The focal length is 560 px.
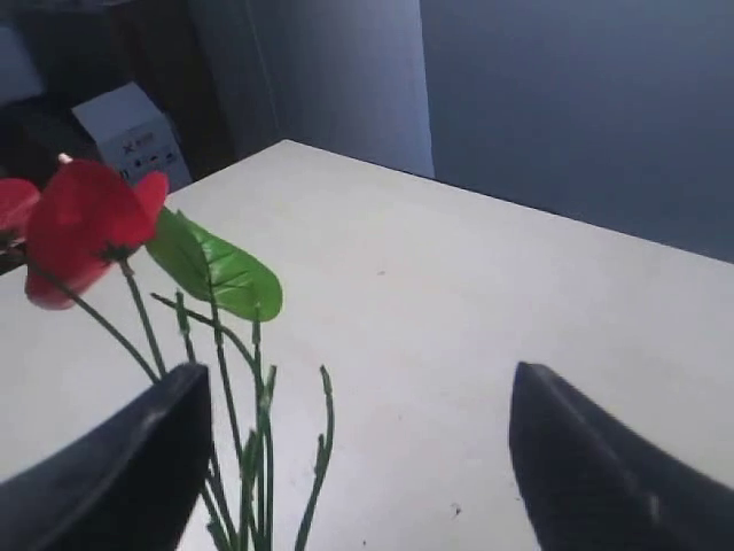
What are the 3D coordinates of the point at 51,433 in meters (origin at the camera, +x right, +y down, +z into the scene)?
(-0.265, 0.151, 0.480)

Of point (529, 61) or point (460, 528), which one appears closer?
point (460, 528)

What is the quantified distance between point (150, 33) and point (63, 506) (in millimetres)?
1779

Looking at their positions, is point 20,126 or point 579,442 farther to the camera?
point 20,126

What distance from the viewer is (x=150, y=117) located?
4.894 feet

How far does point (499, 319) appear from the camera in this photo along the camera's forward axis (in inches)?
20.34

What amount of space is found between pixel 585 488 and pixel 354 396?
392 millimetres

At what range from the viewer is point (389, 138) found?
131.6 cm

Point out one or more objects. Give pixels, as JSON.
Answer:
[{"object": "stems", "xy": [270, 482]}, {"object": "flower", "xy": [86, 223]}, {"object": "green leaf", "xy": [218, 269]}]

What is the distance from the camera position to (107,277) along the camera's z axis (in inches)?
25.85

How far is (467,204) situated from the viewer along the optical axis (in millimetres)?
680

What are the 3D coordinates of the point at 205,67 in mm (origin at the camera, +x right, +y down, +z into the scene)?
(-495, -578, 1757)

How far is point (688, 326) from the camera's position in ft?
1.583

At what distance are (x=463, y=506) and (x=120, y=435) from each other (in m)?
0.340

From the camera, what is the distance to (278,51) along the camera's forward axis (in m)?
1.524

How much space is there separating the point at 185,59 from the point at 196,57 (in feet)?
0.121

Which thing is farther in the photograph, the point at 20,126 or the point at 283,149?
the point at 20,126

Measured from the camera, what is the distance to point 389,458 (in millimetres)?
416
